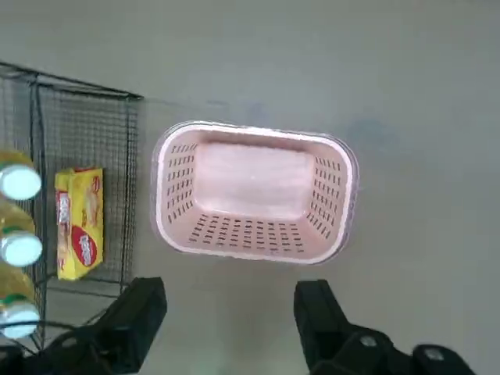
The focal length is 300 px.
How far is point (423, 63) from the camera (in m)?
0.570
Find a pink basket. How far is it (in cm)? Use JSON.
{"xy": [252, 233], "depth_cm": 54.8}
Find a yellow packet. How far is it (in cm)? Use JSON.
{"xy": [79, 222], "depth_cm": 55.3}
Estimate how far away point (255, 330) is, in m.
0.672
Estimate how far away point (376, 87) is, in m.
0.579
